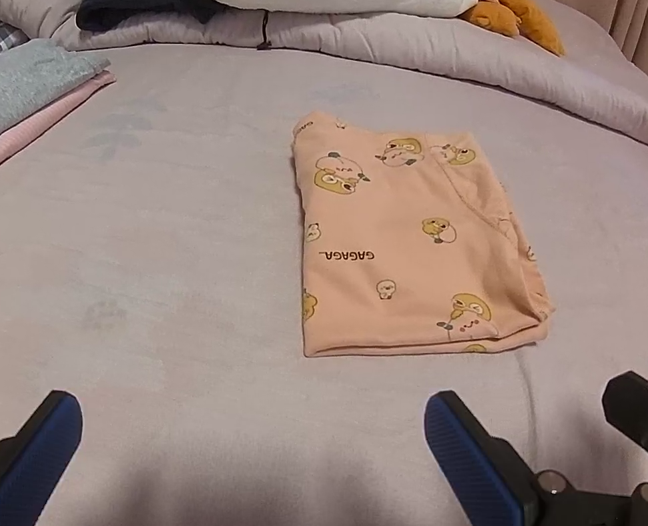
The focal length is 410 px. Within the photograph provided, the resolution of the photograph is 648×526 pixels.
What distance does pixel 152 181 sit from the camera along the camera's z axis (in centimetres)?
35.3

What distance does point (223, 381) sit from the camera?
234 mm

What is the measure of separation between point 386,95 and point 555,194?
25.5 centimetres

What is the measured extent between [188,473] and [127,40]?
0.697 metres

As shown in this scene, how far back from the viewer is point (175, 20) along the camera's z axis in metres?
0.577

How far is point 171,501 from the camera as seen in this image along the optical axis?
0.180 meters

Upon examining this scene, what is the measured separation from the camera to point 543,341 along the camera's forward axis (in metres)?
0.279

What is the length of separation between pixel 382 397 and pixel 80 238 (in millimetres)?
264

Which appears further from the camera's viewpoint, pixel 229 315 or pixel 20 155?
pixel 20 155

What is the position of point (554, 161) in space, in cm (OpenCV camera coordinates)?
(30.9, -13.4, 47.3)

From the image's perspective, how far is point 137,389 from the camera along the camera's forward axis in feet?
0.726

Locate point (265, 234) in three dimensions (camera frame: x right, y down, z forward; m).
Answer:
(-0.046, -0.023, 0.321)

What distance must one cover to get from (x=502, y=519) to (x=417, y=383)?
0.592 ft

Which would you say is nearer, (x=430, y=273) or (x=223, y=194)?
(x=430, y=273)

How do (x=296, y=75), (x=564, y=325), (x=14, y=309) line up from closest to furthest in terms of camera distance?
(x=14, y=309) → (x=564, y=325) → (x=296, y=75)

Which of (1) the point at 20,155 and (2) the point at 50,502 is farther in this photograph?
(1) the point at 20,155

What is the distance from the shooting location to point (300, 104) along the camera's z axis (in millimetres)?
480

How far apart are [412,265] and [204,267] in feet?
0.490

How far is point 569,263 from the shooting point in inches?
13.43

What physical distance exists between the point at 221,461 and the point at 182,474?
0.023 meters

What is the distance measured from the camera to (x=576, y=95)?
1.865 feet

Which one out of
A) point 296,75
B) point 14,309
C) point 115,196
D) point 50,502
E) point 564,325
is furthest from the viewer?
point 296,75

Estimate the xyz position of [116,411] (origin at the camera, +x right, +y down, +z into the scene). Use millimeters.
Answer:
(-120, 88, 209)
